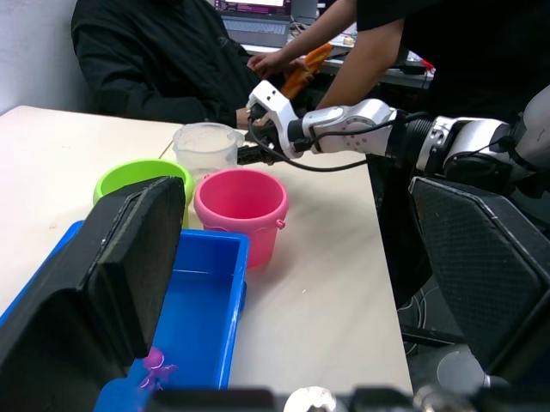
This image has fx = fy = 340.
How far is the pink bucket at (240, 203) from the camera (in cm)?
42.0
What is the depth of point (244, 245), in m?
0.351
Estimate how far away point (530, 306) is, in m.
0.058
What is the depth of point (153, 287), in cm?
7.3
